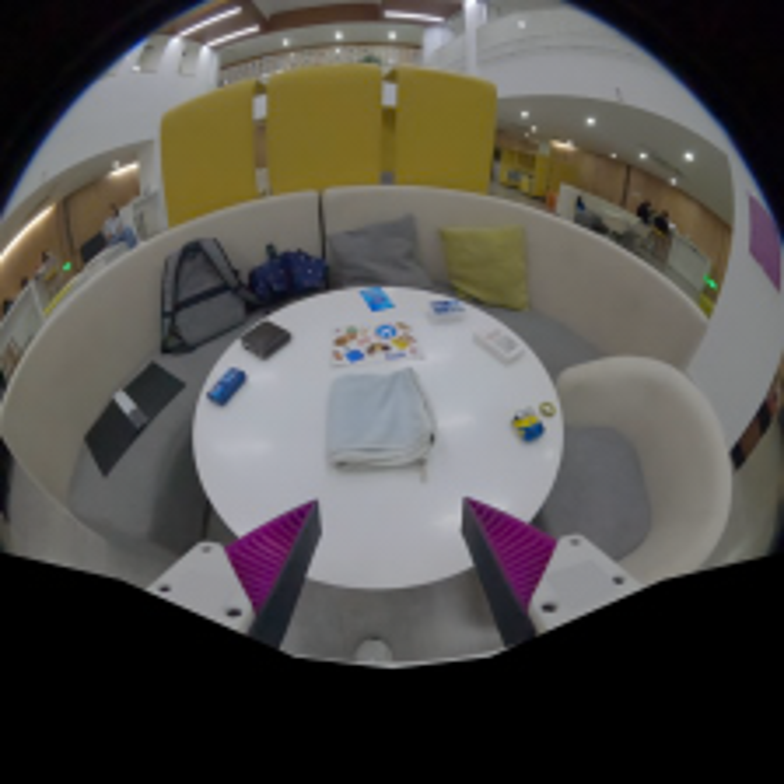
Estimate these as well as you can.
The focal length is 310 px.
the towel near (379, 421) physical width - 18.8 cm
